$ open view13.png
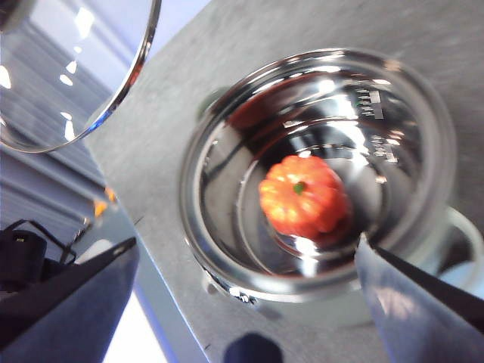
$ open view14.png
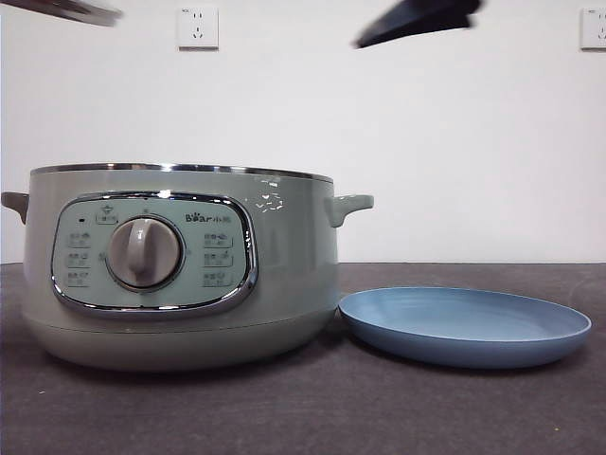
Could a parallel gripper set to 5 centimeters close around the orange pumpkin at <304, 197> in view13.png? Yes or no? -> no
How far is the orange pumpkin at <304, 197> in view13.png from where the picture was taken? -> 30.1 centimeters
